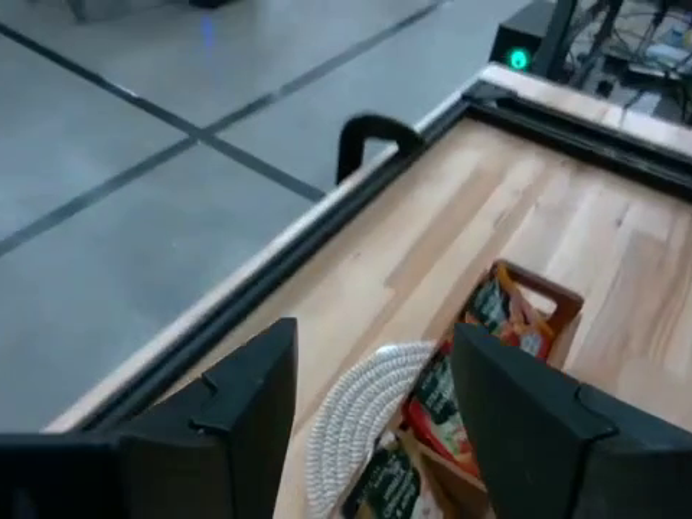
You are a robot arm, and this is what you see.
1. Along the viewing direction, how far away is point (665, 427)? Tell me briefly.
The picture puts point (665, 427) at a depth of 0.06 metres.
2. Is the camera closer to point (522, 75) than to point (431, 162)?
no
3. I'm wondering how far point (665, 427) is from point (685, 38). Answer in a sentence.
The actual distance between point (685, 38) and point (665, 427) is close to 3.29 metres.
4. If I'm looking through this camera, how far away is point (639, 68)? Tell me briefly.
The range from the camera to point (639, 68) is 2.25 metres.
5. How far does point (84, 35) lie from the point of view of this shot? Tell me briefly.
The range from the camera to point (84, 35) is 2.72 metres.
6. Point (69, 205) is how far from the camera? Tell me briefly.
Point (69, 205) sits 1.71 metres from the camera.
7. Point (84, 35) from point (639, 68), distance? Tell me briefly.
Going straight from point (84, 35) to point (639, 68) covers 3.02 metres.
